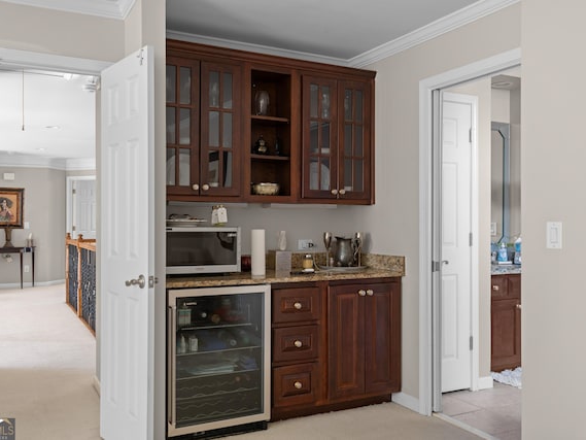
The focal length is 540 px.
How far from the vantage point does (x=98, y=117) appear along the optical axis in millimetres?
4236

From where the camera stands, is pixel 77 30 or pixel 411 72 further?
pixel 411 72

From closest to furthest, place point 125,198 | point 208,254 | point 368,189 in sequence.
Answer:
point 125,198 → point 208,254 → point 368,189

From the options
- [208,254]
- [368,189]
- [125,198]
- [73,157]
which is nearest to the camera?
[125,198]

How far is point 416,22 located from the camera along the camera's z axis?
3.61 meters

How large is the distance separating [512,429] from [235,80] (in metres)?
2.85

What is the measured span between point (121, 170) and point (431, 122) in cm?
209

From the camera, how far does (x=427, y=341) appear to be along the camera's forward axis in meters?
3.77

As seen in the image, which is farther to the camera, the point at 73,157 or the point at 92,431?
the point at 73,157

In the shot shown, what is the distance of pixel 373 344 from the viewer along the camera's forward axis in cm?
384

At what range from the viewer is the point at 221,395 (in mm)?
3320

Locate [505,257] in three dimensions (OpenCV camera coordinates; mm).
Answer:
(1934, 338, 5012)

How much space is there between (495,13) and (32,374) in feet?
14.6

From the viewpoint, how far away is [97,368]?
4235 millimetres

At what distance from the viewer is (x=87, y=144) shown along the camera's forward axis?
9.12 meters

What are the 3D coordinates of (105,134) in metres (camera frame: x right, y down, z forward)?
(-1.10, -0.50, 3.17)

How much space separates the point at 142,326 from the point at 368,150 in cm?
222

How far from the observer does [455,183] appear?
4182 millimetres

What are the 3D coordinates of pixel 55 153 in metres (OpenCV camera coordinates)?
(-4.44, -1.25, 10.05)

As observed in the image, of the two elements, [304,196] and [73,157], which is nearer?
[304,196]

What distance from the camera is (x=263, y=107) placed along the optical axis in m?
3.88

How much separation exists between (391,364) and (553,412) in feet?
6.12

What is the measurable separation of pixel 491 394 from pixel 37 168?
31.8 ft
